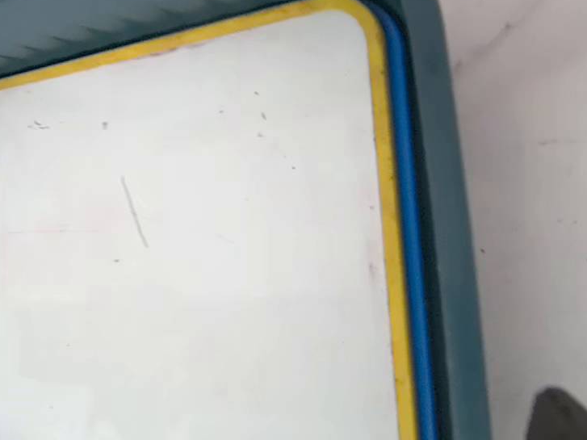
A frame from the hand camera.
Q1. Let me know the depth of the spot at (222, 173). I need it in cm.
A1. About 22.6 centimeters.

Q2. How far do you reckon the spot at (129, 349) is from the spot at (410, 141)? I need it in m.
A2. Around 0.159 meters, point to point.

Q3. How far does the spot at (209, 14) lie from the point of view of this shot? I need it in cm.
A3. 21.6 centimeters, roughly.

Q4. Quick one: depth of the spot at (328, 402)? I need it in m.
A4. About 0.211 meters from the camera.

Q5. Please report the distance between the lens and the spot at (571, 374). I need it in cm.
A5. 18.9 centimeters, roughly.

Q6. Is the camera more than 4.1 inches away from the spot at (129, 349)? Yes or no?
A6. Yes.

